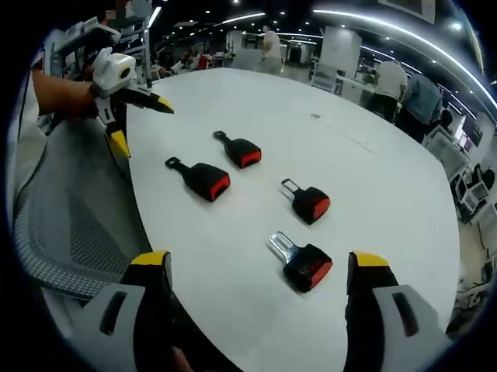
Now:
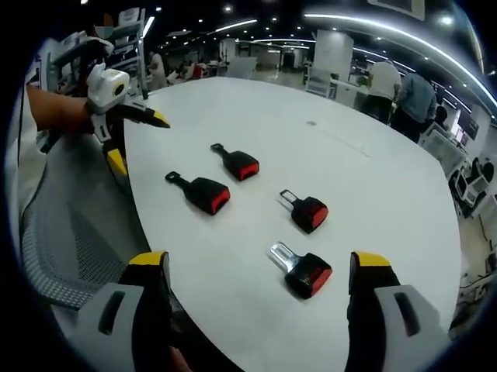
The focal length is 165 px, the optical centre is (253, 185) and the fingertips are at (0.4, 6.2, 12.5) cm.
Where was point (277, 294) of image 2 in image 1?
[275, 287]
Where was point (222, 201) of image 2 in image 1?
[222, 188]
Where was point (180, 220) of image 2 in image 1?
[178, 206]
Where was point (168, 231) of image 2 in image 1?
[166, 217]
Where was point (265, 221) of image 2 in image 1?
[266, 209]
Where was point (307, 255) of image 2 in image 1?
[307, 246]
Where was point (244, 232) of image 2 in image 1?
[243, 220]
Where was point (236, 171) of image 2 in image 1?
[237, 159]
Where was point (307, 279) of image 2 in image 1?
[306, 271]
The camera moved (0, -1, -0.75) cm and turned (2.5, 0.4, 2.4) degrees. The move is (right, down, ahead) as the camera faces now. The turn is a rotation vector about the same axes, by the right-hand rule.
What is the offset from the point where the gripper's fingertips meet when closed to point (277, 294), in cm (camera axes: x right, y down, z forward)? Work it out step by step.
Match in image 1: (275, 287)
Lens distortion: too large to triangulate
Estimated depth: about 18.7 cm
Right of the camera: about 3.3 cm
Down from the camera: about 15.0 cm
From the fingertips = (right, down, depth) - fingertips = (3.3, 15.0, 18.7) - (0.4, 6.2, 12.5) = (2.9, 8.8, 6.2) cm
Would closing now pinch that exact spot? no
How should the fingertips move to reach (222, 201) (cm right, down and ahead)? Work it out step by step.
Match in image 1: (222, 188)
Lens distortion: small
Without the rotation = (222, 188) rotated by (-2.5, -0.4, -2.4) degrees = (221, 197)
Disparity in y = 197 - 201 = -4 px, too small to triangulate
Estimated depth: about 28.2 cm
Right of the camera: about -5.3 cm
Down from the camera: about 2.9 cm
From the fingertips = (right, down, depth) - fingertips = (-5.3, 2.9, 28.2) - (0.4, 6.2, 12.5) = (-5.7, -3.3, 15.7) cm
Would closing now pinch that exact spot? no
